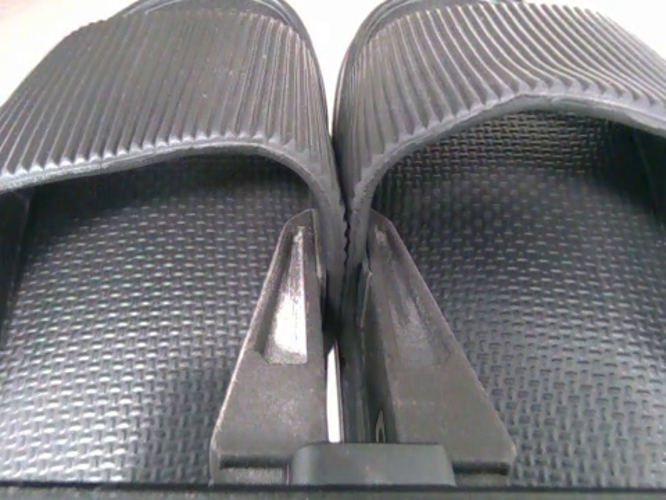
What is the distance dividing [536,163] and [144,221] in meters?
0.143

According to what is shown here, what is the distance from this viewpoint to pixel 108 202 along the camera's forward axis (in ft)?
0.515

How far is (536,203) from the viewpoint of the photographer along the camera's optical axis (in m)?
0.164

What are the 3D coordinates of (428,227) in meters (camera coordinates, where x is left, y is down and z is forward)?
(-0.032, -0.008, 0.156)

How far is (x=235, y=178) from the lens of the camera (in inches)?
6.28

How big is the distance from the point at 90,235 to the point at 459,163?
13.2cm

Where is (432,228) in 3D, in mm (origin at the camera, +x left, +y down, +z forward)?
(-33, -7, 155)

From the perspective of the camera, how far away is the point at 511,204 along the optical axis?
0.163 meters

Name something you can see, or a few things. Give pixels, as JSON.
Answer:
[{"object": "black slippers", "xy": [161, 264]}]

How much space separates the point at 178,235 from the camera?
0.510 ft

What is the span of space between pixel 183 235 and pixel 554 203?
0.131 meters

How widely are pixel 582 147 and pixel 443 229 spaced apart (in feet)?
0.210

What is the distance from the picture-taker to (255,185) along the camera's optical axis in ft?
0.517

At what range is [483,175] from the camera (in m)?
0.166

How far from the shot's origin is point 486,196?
163 mm
